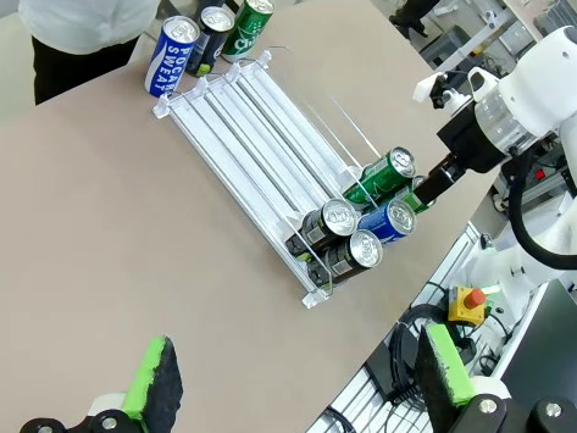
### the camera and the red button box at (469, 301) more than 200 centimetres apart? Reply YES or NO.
NO

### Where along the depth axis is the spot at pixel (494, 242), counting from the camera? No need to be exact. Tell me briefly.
From the viewpoint of this photo, the spot at pixel (494, 242) is 235 centimetres away.

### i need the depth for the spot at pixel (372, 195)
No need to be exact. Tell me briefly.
The distance from the camera to the spot at pixel (372, 195) is 69 centimetres.

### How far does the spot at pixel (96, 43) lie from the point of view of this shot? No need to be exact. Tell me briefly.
The spot at pixel (96, 43) lies at roughly 71 centimetres from the camera.

